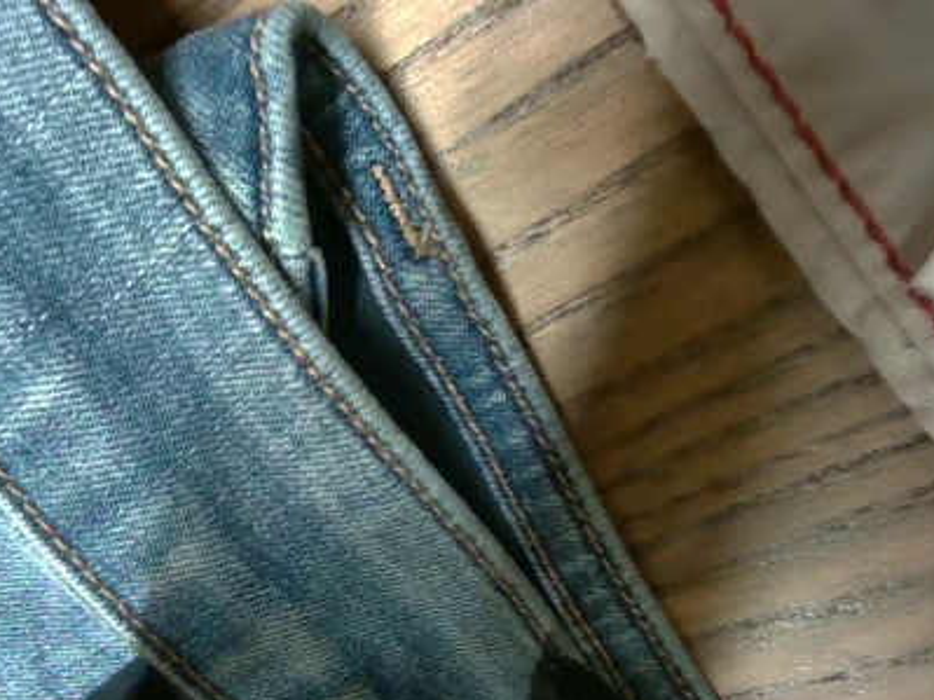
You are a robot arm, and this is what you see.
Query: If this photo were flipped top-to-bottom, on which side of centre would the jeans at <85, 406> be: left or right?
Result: Left.
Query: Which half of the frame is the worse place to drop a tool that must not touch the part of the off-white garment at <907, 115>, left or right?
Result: Right.
